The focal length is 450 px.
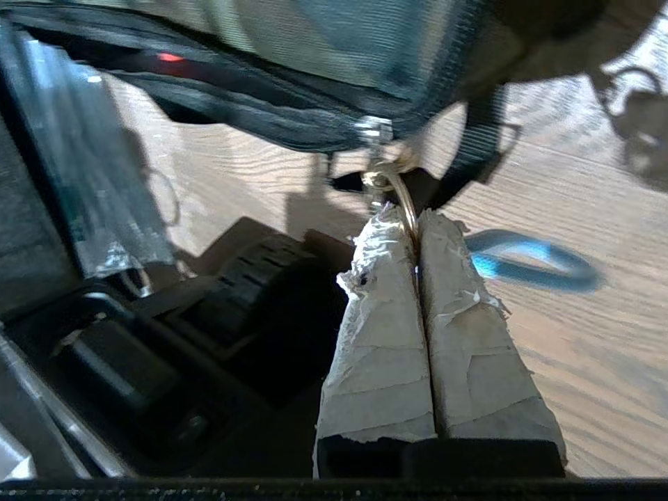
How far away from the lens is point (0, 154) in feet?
2.07

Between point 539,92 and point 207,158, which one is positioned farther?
point 207,158

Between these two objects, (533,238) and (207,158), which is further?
(207,158)

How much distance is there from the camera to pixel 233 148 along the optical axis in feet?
1.61

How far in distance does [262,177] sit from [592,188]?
0.32 meters

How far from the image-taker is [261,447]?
0.29 meters

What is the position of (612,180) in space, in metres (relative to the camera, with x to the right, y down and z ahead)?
(0.166, -0.042, 0.252)

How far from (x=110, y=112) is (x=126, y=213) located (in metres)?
0.15

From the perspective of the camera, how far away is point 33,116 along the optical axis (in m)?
0.62

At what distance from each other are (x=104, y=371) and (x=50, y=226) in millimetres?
482

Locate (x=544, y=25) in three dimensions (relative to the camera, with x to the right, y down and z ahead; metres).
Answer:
(0.115, -0.123, 0.234)

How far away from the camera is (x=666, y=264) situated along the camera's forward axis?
254mm

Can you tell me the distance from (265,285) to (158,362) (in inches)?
4.13

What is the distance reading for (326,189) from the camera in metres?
0.43

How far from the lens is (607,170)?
25.1 centimetres

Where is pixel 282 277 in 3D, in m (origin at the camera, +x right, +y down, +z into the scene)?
(-0.045, 0.024, 0.406)

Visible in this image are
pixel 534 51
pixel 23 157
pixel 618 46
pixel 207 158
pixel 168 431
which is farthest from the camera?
pixel 23 157

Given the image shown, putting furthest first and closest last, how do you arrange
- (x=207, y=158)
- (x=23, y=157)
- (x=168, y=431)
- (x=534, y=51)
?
(x=23, y=157) > (x=207, y=158) > (x=168, y=431) > (x=534, y=51)

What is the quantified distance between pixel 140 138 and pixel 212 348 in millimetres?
369

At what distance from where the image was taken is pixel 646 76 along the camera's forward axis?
21.7cm

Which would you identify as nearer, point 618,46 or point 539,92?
point 618,46

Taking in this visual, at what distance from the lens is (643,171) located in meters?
0.24

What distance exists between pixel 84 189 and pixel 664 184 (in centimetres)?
68.5
